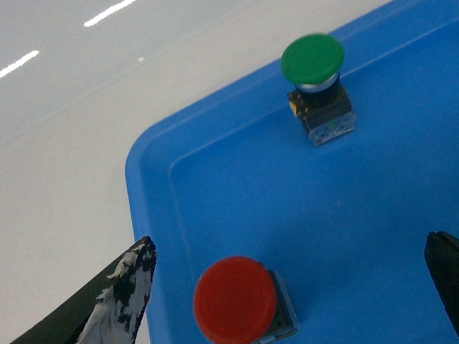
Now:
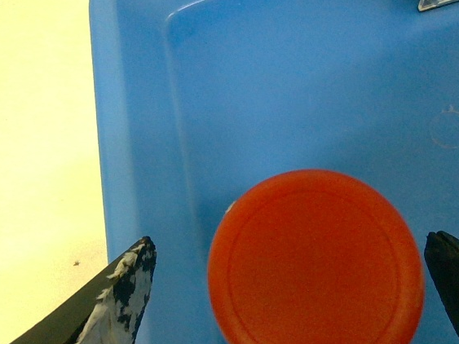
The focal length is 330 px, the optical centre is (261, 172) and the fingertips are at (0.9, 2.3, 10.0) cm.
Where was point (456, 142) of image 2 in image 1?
[344, 221]
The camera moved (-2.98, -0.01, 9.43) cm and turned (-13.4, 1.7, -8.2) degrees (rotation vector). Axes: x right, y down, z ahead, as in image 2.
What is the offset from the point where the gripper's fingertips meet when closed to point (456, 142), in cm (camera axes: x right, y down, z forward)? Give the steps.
Same point in image 1: (344, 221)
Lens distortion: small
Without the rotation = (344, 221) rotated by (13.4, -1.7, 8.2) degrees = (331, 154)
Shift in x = 331 - 456 = -125 px
Pixels from centre = 331 - 261 = 70 px
Depth = (focal length * move right - pixels from centre * move ahead) / shift = (330 * (-2.98) - 70 * 9.43) / (-125) = (-983.4 - 660.1) / (-125) = -1643.5 / (-125) = 13.1 cm
Right of the camera ≈ 7.9 cm
Down from the camera ≈ -1.2 cm
From the fingertips = (right, down, depth) - fingertips = (7.9, -1.2, 13.1) - (0.9, 2.3, 10.0) = (7.0, -3.5, 3.1) cm
Would closing now pinch that exact spot? no
